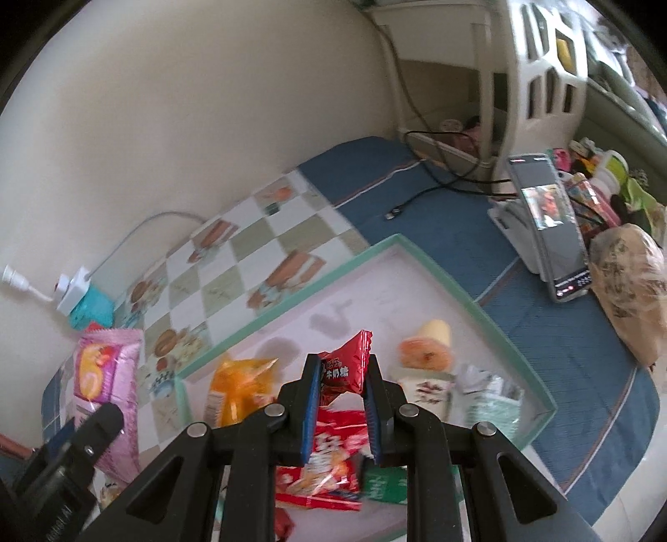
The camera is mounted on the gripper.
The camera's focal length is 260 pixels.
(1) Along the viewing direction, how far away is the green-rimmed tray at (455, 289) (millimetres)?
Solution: 213
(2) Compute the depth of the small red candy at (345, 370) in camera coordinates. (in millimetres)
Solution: 105
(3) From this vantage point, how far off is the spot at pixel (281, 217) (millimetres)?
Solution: 363
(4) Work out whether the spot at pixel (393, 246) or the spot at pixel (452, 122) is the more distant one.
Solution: spot at pixel (452, 122)
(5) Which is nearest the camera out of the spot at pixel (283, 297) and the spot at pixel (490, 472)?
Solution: spot at pixel (490, 472)
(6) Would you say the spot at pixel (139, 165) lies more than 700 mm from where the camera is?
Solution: No.
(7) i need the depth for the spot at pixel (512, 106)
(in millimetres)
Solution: 178
